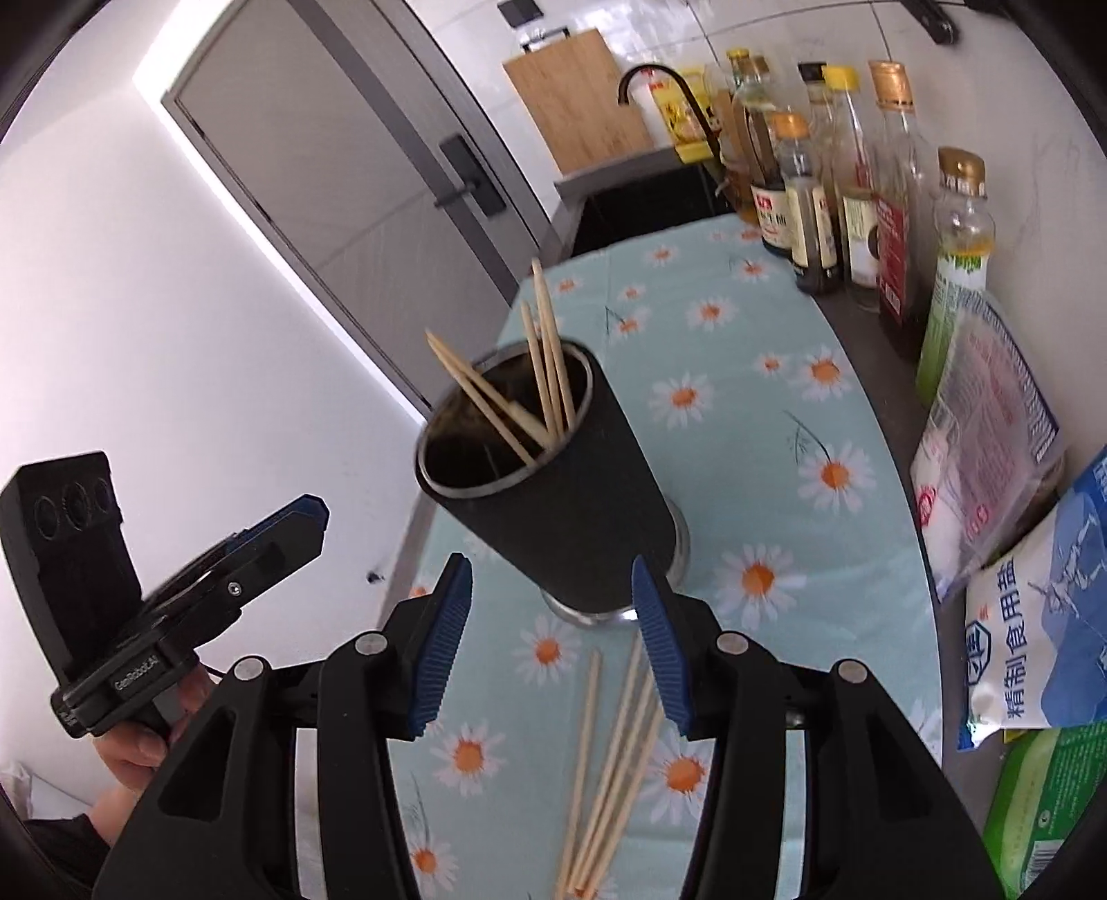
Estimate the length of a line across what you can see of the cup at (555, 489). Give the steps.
Physical span ≈ 9.5 cm
Edges: (471, 530), (640, 449)
Span in pixels = √((640 − 471)² + (530 − 449)²) = 187 px
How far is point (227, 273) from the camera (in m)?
1.06
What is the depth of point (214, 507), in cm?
101.3
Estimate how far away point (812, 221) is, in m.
0.31
